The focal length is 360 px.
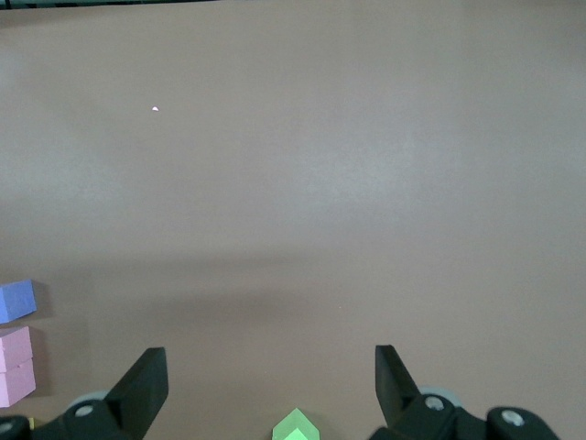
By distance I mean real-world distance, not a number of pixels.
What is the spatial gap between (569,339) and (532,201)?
25.4cm

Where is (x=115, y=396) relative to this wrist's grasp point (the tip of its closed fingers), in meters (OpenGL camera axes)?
(-0.047, 0.003, 0.050)

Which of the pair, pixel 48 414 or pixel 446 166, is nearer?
pixel 446 166

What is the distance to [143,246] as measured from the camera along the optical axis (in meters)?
0.64

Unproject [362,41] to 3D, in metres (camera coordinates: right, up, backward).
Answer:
(0.116, 0.310, -0.609)

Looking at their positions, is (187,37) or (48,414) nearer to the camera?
(187,37)

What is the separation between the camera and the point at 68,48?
627 mm

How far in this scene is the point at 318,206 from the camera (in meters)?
0.63

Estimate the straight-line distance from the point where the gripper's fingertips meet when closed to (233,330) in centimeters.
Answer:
50.6

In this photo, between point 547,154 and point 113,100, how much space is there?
767 mm

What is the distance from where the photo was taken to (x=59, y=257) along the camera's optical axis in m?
0.64

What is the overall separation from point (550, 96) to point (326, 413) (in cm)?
68.3

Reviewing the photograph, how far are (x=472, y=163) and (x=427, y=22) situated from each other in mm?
255

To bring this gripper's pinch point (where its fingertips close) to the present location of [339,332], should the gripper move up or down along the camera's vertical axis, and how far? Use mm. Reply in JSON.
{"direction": "down", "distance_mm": 139}

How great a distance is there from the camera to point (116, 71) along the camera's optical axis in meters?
0.62

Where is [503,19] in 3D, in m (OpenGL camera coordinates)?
(0.354, 0.344, -0.598)

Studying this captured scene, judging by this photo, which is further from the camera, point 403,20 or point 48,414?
point 48,414

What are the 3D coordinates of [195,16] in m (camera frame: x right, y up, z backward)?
(-0.175, 0.360, -0.616)

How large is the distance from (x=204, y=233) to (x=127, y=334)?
23.6 cm

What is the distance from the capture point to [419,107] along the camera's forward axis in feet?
2.00

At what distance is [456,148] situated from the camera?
2.007ft

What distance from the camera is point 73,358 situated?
25.70 inches

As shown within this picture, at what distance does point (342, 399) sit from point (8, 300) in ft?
1.99

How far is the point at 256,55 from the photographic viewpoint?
616mm

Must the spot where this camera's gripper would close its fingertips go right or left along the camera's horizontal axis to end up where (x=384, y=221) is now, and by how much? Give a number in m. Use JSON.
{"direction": "right", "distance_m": 0.167}
